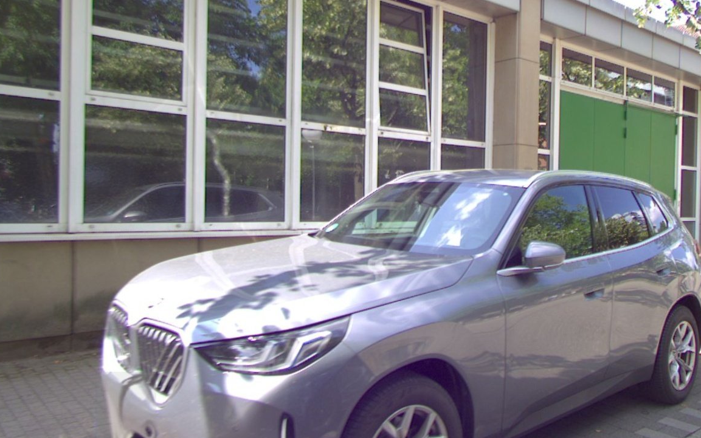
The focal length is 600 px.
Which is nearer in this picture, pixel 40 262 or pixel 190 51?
pixel 40 262

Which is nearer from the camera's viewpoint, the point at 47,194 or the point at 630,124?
the point at 47,194

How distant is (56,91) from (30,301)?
1.80m

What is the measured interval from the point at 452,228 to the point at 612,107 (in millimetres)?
7885

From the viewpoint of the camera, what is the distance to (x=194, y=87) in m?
6.36

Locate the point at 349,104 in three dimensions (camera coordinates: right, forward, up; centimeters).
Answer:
(1, 771, 141)

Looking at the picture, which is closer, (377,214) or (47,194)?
(377,214)

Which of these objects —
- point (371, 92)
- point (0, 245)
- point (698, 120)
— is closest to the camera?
point (0, 245)

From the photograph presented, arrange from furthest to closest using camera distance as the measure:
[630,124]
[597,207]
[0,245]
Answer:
[630,124], [0,245], [597,207]

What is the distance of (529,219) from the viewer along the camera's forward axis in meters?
3.27

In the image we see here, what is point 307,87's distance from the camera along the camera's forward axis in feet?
24.1

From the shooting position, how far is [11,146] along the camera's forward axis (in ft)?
17.9

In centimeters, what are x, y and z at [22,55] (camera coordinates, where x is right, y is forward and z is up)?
(-299, 568, 145)

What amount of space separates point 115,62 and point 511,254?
486cm

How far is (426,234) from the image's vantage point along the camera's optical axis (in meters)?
4.16

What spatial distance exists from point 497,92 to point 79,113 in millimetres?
5888

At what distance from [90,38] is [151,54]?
771 mm

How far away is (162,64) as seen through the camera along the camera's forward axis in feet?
21.2

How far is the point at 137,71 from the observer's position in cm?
640

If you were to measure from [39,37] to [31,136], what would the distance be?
1.01m

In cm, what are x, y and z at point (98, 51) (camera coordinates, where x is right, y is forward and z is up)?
(-253, 622, 163)

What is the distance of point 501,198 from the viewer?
3.36m

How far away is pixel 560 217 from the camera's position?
13.4 feet
